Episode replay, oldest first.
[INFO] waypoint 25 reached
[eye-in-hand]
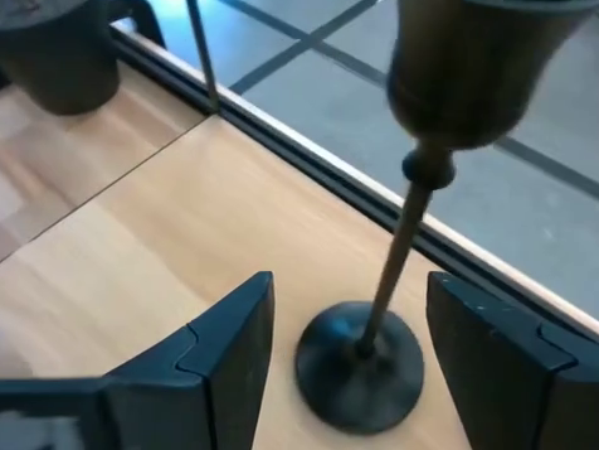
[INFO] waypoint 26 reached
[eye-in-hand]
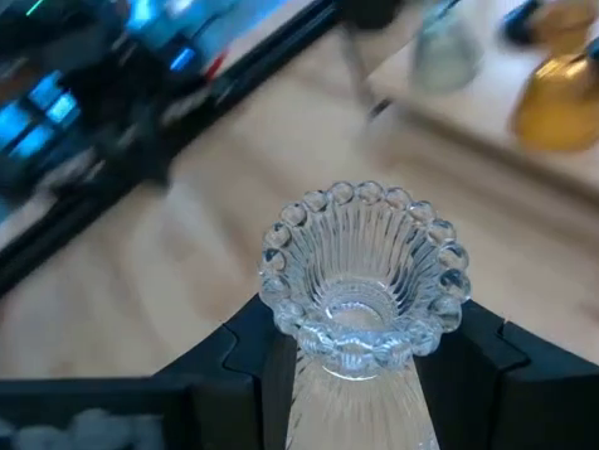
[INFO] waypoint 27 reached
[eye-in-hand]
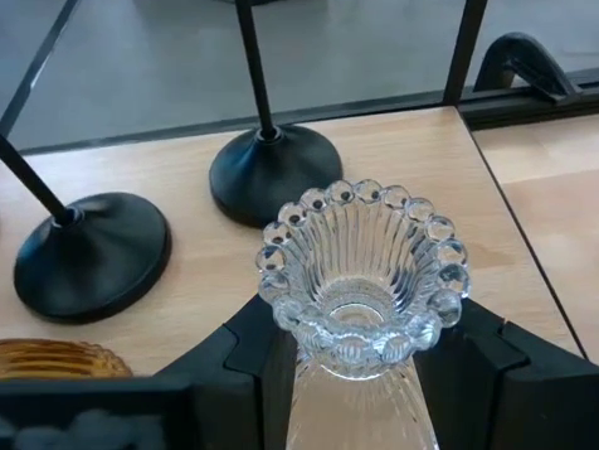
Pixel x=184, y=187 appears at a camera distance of 0.226 meters.
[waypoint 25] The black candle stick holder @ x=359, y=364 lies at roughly 0.212 meters from the camera.
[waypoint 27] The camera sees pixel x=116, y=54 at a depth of 2.111 meters.
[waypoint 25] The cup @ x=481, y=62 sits 0.055 meters from the camera.
